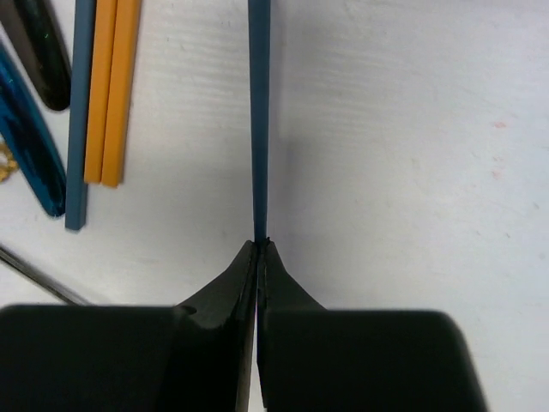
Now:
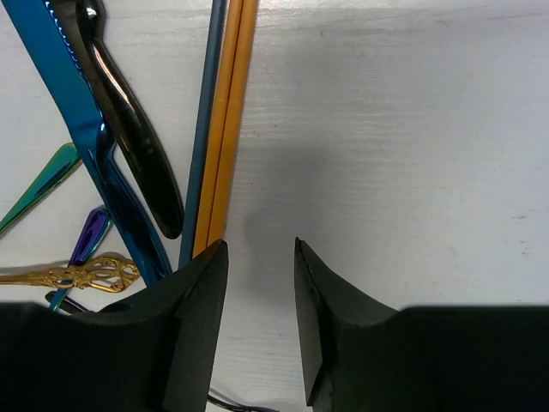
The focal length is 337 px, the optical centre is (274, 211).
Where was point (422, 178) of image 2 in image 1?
[393, 55]
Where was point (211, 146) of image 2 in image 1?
out of view
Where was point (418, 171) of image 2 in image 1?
[389, 44]
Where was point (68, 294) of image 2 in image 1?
out of view
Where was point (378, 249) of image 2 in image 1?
[328, 154]
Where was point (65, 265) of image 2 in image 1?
out of view
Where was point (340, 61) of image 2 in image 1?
out of view
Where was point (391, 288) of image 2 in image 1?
[339, 208]
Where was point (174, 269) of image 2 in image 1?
[66, 163]
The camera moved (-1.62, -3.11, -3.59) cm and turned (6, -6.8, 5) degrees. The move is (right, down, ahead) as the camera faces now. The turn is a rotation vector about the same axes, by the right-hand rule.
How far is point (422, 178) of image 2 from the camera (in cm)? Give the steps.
Match in image 1: (393, 55)
Lens distortion: small
With the camera's turn undone = (393, 55) rotated by (-6, 6.8, -5) degrees = (421, 78)
Disparity in y = 78 - 178 = -100 px
Pixels from centre = 78 - 211 = -133 px
Depth = (focal length * move down - pixels from centre * move ahead) / disparity = (337 * (-3.11) - (-133) * (-3.59)) / (-100) = (-1048.07 - 477.47) / (-100) = -1525.54 / (-100) = 15.3 cm
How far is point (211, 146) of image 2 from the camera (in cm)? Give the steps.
Match in image 1: out of view, so can't triangulate
Estimated depth: about 15.3 cm
